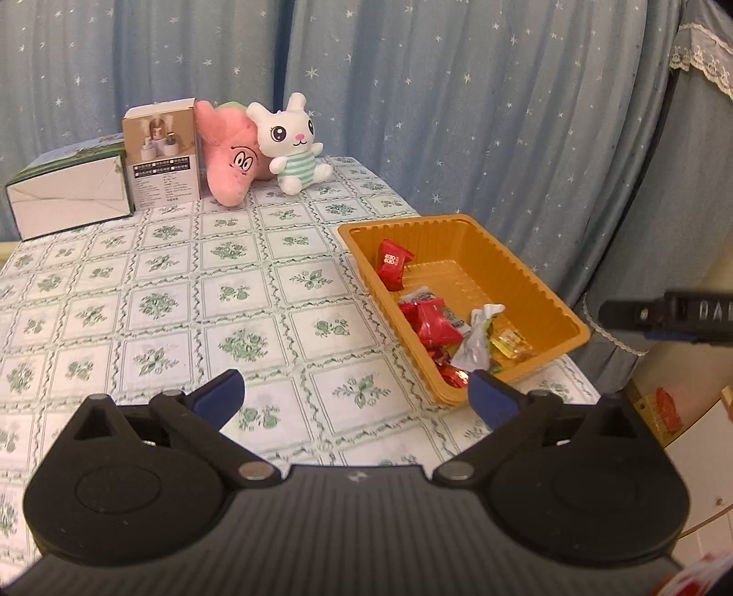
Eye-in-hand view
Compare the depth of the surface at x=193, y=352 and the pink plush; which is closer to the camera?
the surface at x=193, y=352

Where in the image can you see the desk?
x=183, y=294

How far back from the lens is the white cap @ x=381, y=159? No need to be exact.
No white cap in view, so I can't say.

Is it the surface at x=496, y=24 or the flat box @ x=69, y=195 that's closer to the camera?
the flat box @ x=69, y=195

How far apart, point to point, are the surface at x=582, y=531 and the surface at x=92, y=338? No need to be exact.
18in

